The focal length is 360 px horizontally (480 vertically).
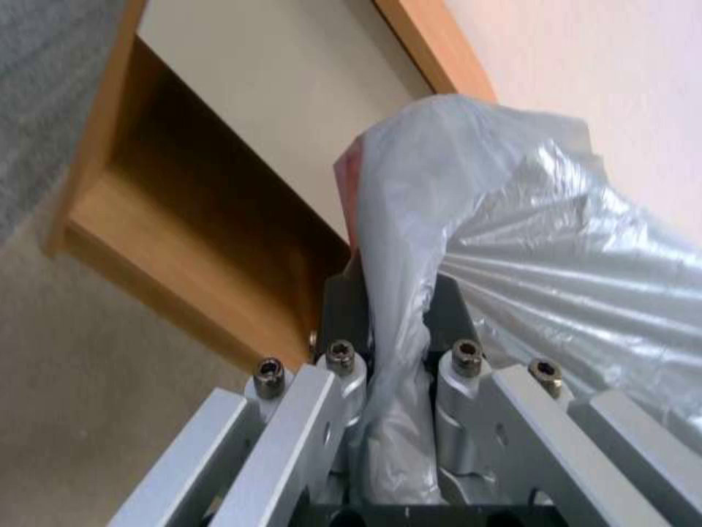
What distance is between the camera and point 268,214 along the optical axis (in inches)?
25.14

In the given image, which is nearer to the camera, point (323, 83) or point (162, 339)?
point (323, 83)

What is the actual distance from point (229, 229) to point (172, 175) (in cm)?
10.0

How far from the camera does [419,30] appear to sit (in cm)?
25.6

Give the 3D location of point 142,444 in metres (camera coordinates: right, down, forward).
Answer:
(-0.249, 0.163, 0.424)

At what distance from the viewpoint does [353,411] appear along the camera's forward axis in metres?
0.096

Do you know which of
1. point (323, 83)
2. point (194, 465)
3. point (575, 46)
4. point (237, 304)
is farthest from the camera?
point (575, 46)

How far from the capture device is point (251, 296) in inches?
21.48

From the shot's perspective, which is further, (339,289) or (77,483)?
(77,483)

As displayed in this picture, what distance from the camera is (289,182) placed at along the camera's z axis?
0.350m

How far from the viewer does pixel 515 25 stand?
0.586 metres

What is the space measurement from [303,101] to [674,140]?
0.759 meters

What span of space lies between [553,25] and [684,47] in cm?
22.2

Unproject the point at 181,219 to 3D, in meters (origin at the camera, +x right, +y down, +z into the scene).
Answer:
(-0.239, -0.045, 0.504)

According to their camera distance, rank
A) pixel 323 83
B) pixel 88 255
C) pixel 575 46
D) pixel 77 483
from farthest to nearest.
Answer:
pixel 575 46 → pixel 88 255 → pixel 77 483 → pixel 323 83

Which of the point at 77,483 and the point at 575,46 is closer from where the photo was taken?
the point at 77,483

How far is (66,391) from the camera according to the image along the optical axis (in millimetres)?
390

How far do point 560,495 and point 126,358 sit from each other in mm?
501

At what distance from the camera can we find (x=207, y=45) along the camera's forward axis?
0.282 m

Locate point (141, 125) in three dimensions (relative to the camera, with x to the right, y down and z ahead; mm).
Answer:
(-302, -148, 512)

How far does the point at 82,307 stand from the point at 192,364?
14.3cm

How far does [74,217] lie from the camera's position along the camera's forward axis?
40.0 cm

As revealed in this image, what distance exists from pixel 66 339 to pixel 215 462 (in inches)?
17.72
